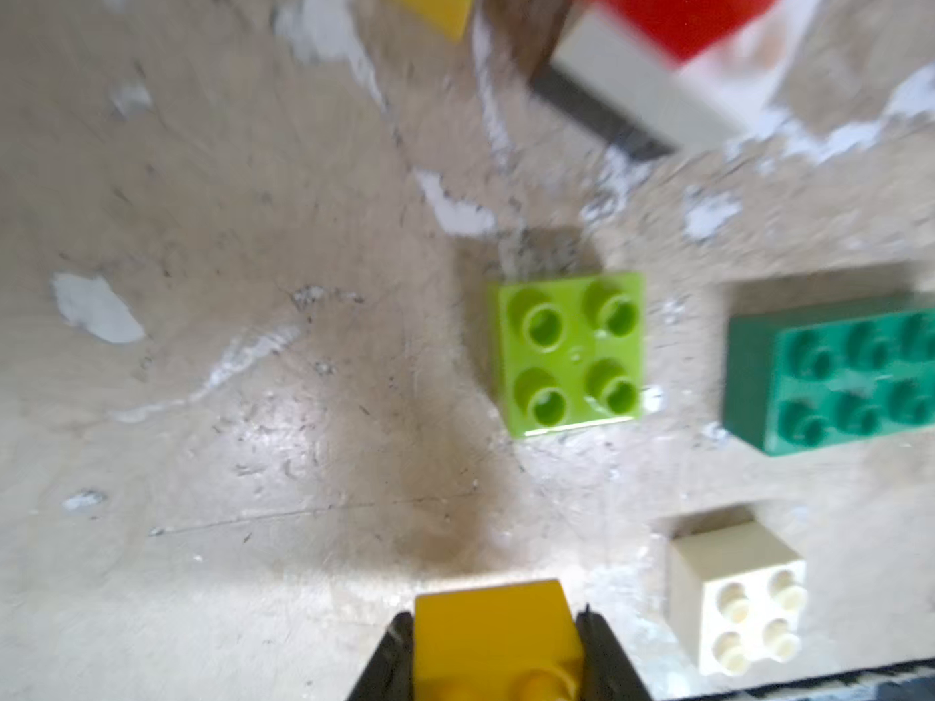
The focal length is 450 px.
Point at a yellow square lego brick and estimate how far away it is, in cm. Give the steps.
Position in the image: (497, 639)
Edge pixels: (414, 686), (579, 686)
Span in the image = 579 - 414 = 165 px
True span ≈ 2.8 cm
Distance = focal length × true span / span in the image = 450 × 2.8 / 165 = 7.6 cm
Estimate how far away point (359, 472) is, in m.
0.115
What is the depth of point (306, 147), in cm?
9.4
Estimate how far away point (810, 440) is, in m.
0.113
